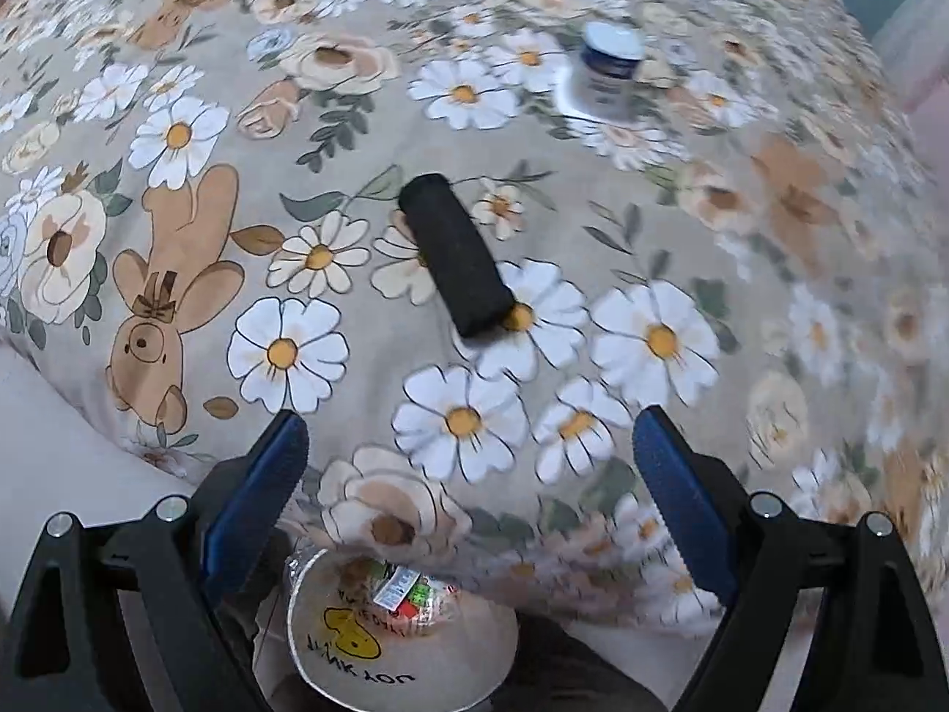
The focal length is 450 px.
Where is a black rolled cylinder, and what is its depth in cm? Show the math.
Position in the image: (453, 258)
Opposite edges: (427, 267), (483, 239)
Apparent size = sqrt((483 - 427)**2 + (267 - 239)**2) = 63 px
Real size ~ 3.1 cm
Distance from the camera = focal length * real size / apparent size = 450 * 3.1 / 63 = 22.1 cm
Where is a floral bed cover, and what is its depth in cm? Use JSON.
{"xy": [294, 48], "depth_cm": 29.6}
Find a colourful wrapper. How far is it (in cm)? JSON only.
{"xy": [407, 595], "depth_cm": 58.4}
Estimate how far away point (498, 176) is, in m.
0.277
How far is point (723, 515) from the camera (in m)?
0.068
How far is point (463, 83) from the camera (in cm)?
30.8
